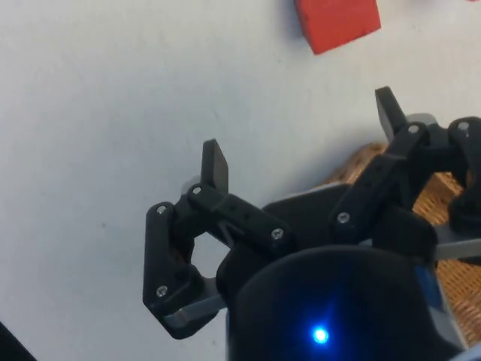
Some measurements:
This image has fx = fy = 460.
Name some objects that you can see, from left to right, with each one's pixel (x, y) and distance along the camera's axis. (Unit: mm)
- red block: [327, 25]; 317 mm
- brown wicker basket: [461, 282]; 529 mm

